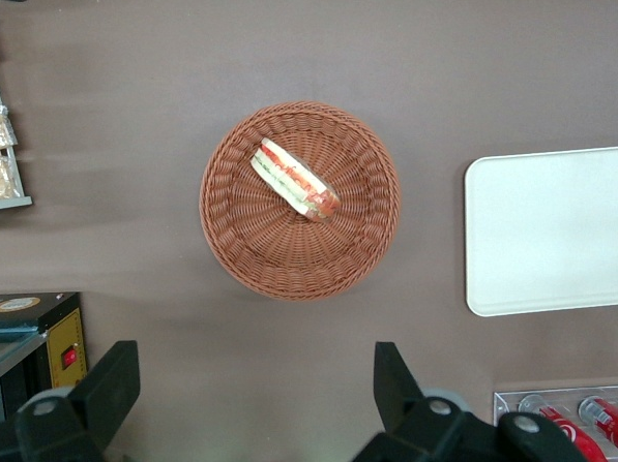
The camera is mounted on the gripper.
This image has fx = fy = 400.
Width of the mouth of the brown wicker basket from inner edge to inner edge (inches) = 10.8
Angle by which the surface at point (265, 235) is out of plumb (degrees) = 86
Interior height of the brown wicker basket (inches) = 1.9
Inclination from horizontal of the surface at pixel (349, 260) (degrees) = 48
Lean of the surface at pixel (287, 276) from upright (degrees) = 41
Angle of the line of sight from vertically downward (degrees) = 11
